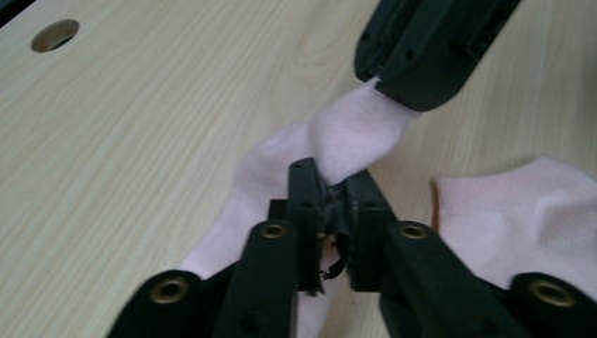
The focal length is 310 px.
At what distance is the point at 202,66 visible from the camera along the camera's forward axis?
0.242 meters

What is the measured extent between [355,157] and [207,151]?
12.7cm

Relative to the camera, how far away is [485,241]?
0.142 metres

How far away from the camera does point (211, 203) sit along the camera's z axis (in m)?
0.179

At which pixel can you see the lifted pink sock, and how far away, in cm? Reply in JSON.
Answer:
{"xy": [352, 133], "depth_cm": 9.9}

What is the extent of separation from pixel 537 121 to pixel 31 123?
0.356 metres

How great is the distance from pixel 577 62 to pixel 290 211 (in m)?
0.224

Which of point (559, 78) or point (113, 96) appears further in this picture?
point (113, 96)

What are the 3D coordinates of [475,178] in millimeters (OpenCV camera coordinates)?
(91, 5, 158)

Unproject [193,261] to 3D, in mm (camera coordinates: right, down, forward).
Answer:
(-53, 46, 152)

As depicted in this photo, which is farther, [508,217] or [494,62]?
[494,62]

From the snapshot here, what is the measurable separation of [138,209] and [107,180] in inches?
1.42

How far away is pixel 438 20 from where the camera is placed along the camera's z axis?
2.99 inches

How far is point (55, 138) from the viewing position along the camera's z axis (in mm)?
228

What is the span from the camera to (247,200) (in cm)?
16.0

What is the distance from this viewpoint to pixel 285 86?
0.712 feet

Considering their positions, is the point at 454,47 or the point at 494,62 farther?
the point at 494,62

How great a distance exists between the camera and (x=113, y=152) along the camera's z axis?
211mm
